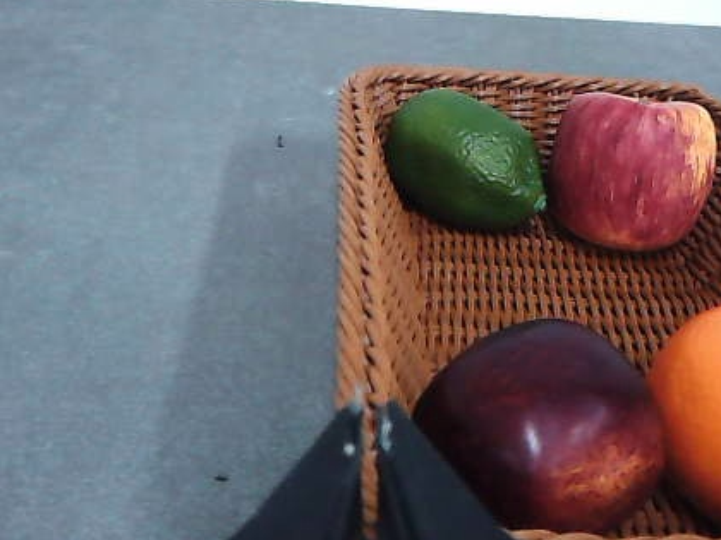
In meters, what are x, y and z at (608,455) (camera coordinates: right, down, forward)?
(0.063, 0.047, 0.198)

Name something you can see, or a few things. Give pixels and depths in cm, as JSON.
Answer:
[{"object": "green lime-like fruit", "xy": [464, 156], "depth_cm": 34.5}, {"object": "dark red plum-like fruit", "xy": [546, 422], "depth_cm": 19.7}, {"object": "red-yellow apple", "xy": [632, 168], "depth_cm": 32.6}]

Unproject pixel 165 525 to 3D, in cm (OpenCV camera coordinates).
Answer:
(-6.0, 7.9, 24.5)

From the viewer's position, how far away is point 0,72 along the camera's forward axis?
516mm

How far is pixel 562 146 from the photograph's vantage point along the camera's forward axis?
34.9 cm

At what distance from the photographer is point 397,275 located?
28.8cm

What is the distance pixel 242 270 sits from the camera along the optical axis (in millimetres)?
356

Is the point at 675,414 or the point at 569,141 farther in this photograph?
the point at 569,141

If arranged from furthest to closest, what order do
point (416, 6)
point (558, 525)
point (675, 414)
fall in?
point (416, 6) > point (675, 414) > point (558, 525)

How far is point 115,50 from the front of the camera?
564 mm

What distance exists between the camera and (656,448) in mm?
207

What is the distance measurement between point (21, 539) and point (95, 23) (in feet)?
1.545

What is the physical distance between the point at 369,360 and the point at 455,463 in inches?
1.41

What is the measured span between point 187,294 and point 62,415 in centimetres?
7.8

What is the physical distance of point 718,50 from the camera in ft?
2.177

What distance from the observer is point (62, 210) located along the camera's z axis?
38.6 cm

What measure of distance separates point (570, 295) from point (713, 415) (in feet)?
0.423

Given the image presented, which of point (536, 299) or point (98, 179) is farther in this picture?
point (98, 179)
